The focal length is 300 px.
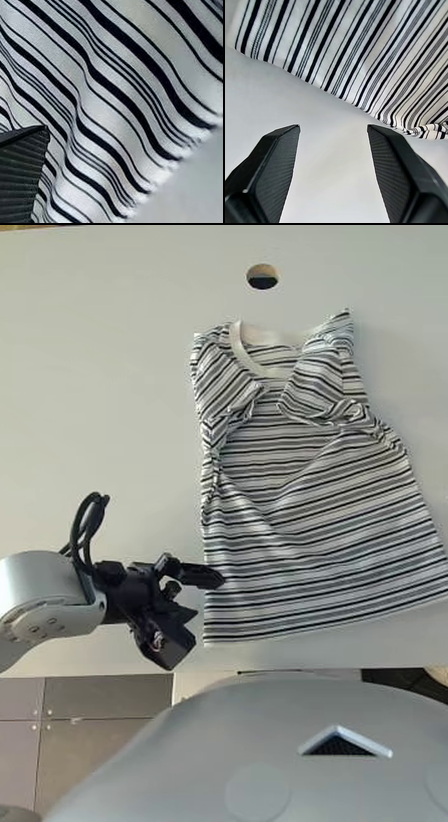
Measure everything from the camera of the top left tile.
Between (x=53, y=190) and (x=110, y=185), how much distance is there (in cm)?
3.2

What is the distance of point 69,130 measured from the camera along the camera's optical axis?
13.4 cm

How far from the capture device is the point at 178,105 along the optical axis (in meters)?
0.099

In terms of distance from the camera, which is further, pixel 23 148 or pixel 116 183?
pixel 116 183

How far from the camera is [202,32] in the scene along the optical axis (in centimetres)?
9.0

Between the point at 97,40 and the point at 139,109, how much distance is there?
0.031 metres

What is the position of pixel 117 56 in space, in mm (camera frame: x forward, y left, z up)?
(113, -2, 20)

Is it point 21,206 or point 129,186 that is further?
point 129,186

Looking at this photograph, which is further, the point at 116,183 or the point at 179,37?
the point at 116,183

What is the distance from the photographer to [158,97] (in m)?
0.104

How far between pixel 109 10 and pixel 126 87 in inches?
1.13

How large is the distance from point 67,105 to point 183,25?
0.062 metres

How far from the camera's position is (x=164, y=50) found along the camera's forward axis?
3.95 inches

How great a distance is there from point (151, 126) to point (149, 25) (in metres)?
0.035

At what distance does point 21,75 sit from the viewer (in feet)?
0.493

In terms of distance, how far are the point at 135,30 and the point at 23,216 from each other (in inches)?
2.71

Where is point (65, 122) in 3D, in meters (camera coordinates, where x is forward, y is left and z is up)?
(0.135, 0.019, -0.005)

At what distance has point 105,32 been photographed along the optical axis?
115 mm

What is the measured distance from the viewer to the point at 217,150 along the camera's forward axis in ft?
0.314

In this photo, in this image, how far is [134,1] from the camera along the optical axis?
4.16 inches

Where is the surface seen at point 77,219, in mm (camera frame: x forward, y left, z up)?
(138, 15, -48)
